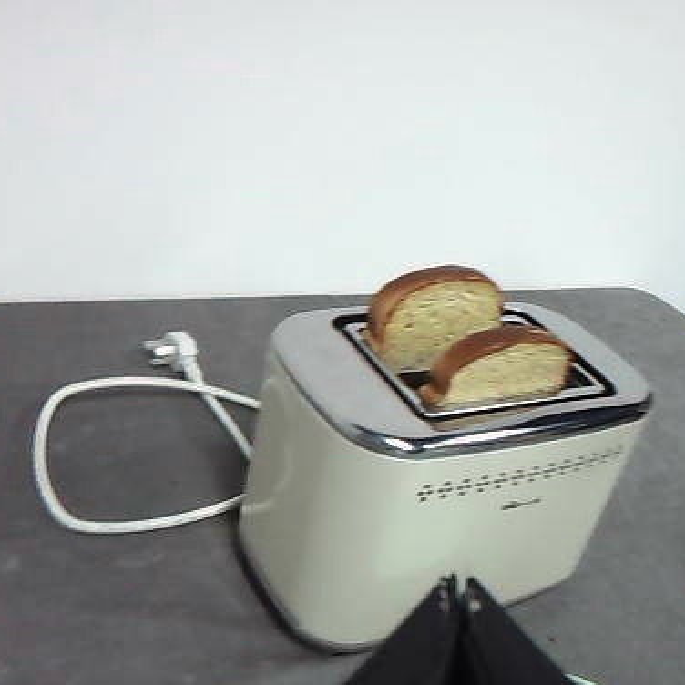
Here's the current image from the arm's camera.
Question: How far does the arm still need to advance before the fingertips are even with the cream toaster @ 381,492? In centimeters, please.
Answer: 29.9cm

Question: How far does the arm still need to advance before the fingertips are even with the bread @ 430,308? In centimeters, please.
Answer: 40.6cm

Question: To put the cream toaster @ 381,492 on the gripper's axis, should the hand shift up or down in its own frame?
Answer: down

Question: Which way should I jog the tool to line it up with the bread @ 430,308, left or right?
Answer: left

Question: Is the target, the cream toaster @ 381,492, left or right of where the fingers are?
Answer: left

